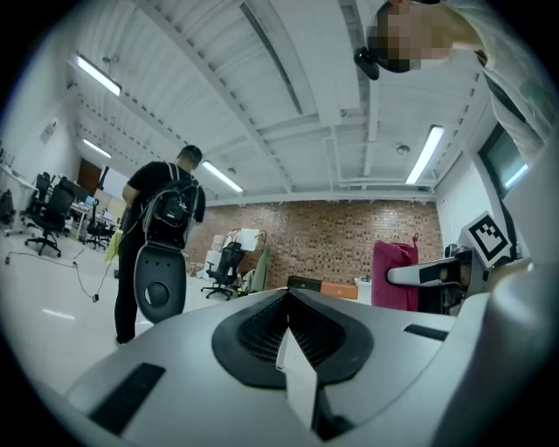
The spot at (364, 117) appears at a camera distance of 140.6 centimeters.
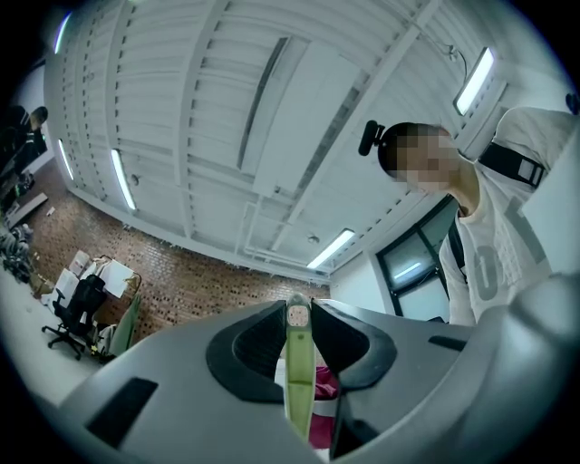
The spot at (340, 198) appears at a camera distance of 206.9 centimeters.
